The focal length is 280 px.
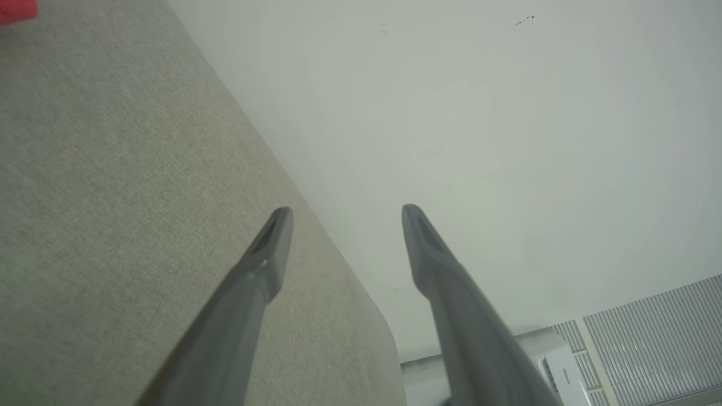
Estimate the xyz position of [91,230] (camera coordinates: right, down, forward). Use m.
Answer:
(-0.154, 0.021, 0.152)

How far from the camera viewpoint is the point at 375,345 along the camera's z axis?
0.535 meters

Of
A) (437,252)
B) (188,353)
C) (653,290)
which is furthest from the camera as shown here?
(653,290)

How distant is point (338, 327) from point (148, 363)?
277mm

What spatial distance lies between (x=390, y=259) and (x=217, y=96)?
2.203 ft

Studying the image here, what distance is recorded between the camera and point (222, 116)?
333mm

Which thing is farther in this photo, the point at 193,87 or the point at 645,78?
the point at 645,78

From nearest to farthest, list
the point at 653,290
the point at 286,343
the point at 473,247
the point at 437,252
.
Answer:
the point at 437,252 < the point at 286,343 < the point at 473,247 < the point at 653,290

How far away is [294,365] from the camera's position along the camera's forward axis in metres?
0.275

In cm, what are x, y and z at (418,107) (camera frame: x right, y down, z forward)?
(13.1, -19.2, 60.3)

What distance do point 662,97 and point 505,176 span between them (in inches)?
16.39

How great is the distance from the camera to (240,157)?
330mm

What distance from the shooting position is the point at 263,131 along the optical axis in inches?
23.79

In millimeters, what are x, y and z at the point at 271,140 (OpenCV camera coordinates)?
(-195, -122, 616)

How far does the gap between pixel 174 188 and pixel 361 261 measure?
27.08 inches

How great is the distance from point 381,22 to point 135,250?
0.524 meters

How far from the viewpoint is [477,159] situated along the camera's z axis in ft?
2.257

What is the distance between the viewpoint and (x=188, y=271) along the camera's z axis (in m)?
0.202

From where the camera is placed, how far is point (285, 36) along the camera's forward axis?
1.667ft

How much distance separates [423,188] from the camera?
72.2 cm

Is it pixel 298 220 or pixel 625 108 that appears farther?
pixel 625 108

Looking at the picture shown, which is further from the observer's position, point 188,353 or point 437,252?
point 437,252

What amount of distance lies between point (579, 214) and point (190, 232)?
39.74 inches
